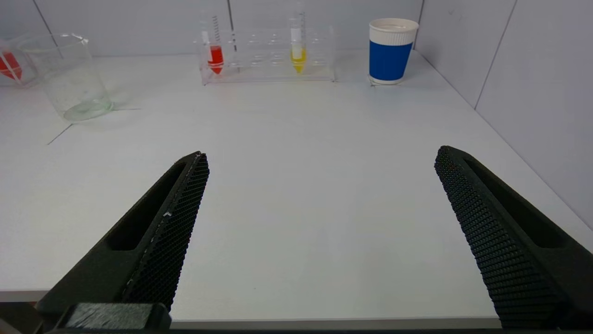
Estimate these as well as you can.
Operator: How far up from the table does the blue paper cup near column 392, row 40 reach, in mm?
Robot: It's 91 mm tall.
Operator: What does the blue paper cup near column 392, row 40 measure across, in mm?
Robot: Roughly 63 mm.
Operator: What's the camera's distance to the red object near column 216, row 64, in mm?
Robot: Maybe 529 mm.
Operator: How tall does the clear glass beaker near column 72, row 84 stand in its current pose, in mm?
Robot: Its top is 104 mm up.
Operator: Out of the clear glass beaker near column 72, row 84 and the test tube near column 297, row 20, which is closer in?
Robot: the clear glass beaker
